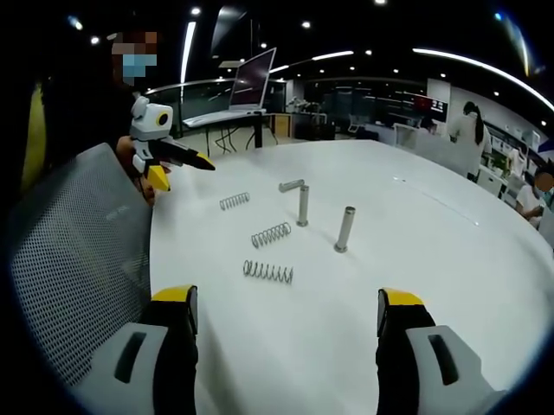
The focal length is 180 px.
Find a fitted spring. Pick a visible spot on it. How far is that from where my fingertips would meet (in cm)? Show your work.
Where the fingertips would meet: pixel (289, 294), depth ~ 12.5 cm
Fitted spring: pixel (270, 235), depth ~ 24.1 cm
Forward = object depth - fingertip depth = 24.1 - 12.5 = 11.6 cm
Right of the fingertips ~ -2.2 cm
Down from the fingertips ~ -3.0 cm
Total distance = sqrt(forward**2 + right**2 + down**2) = sqrt(11.6**2 + (-2.2)**2 + (-3.0)**2) = 12.2 cm
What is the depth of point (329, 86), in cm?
451.8
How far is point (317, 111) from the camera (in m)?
4.571
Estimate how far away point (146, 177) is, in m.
0.207
